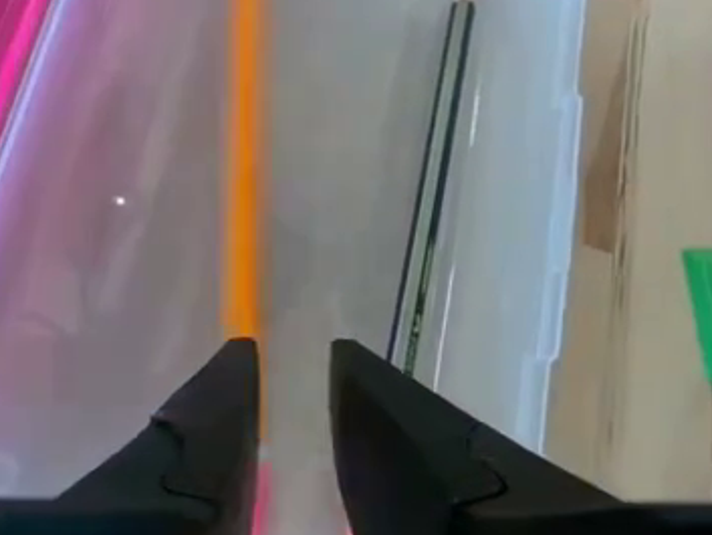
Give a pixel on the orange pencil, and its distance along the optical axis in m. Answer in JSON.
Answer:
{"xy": [245, 132], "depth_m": 0.181}

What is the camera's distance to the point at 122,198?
162 mm

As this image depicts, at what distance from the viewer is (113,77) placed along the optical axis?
167mm

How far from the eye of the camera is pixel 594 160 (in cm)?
23.5

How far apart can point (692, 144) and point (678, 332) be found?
0.232 feet

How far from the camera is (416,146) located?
0.204m

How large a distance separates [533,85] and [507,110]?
10 millimetres

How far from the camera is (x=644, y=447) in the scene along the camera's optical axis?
0.719 ft

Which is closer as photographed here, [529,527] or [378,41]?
[529,527]

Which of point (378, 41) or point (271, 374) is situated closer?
point (271, 374)

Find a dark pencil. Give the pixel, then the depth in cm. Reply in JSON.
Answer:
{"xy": [432, 192], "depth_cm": 20.2}

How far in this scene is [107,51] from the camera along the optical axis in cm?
16.7

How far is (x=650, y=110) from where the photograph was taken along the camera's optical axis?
25.2 centimetres

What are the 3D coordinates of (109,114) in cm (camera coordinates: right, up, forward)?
(-6.5, 4.1, 16.4)

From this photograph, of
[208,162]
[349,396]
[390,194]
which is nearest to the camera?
[349,396]

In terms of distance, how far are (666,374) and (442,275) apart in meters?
0.086

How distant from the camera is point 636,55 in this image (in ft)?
0.835

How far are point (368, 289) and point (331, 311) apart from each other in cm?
1.3

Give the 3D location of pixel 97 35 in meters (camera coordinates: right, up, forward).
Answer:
(-0.069, 0.063, 0.166)
